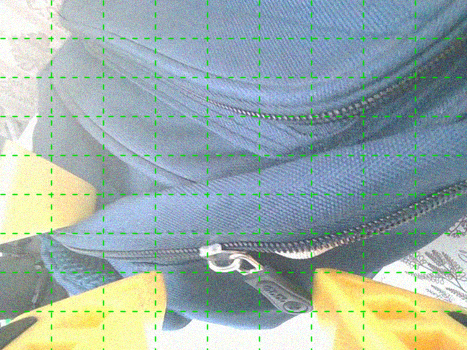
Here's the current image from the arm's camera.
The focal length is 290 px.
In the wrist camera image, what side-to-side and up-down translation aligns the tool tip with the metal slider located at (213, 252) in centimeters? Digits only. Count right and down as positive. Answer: [-0.8, -1.2]
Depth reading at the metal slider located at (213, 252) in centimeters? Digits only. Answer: 9.0
